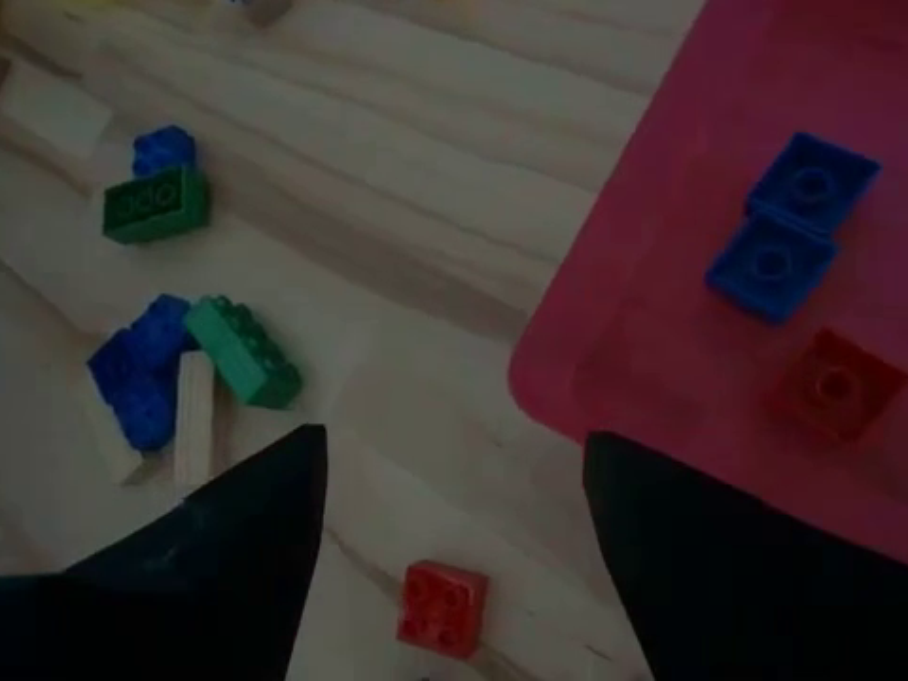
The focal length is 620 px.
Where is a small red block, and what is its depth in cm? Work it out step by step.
Location: (443, 589)
Edge pixels: (403, 603), (481, 616)
Size in the image = √((481 - 403)² + (616 - 603)²) = 79 px
Physical size ≈ 3.4 cm
Distance from the camera = focal length × physical size / size in the image = 620 × 3.4 / 79 = 26.7 cm
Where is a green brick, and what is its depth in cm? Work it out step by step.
Location: (258, 371)
Edge pixels: (201, 301), (285, 406)
Size in the image = √((285 - 201)² + (406 - 301)²) = 134 px
Physical size ≈ 7.0 cm
Distance from the camera = focal length × physical size / size in the image = 620 × 7.0 / 134 = 32.4 cm
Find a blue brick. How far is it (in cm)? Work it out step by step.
Location: (770, 265)
Edge pixels: (745, 307), (793, 226)
Size in the image = √((793 - 745)² + (307 - 226)²) = 94 px
Physical size ≈ 3.4 cm
Distance from the camera = focal length × physical size / size in the image = 620 × 3.4 / 94 = 22.4 cm
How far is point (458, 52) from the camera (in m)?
0.330
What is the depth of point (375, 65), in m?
0.349
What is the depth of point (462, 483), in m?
0.283
